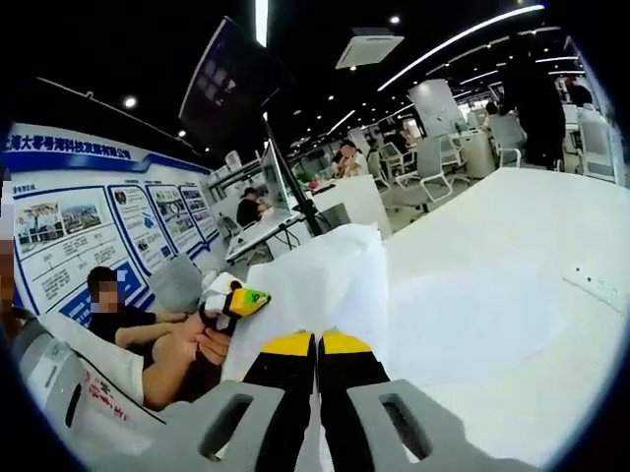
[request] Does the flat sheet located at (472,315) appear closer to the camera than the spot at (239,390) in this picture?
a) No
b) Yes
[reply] a) No
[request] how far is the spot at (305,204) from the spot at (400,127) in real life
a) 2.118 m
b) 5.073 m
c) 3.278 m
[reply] b) 5.073 m
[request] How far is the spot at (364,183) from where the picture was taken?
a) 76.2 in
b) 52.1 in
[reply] a) 76.2 in
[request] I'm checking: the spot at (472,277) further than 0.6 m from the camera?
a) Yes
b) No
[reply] b) No
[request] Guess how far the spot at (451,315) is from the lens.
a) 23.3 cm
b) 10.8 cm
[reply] a) 23.3 cm
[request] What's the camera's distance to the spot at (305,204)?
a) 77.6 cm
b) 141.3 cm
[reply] a) 77.6 cm
